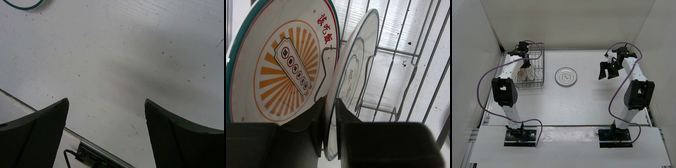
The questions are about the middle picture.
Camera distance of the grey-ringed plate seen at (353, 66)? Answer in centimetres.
Depth: 20.1 cm.
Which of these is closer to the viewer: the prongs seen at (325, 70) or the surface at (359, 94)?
Looks like the prongs seen at (325, 70).
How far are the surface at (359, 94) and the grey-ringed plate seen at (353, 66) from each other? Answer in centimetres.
8.1 cm
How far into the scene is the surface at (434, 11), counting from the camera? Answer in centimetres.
About 22.1 cm.
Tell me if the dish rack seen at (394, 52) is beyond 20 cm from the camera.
Yes
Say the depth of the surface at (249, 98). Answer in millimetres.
It's about 113 mm away.
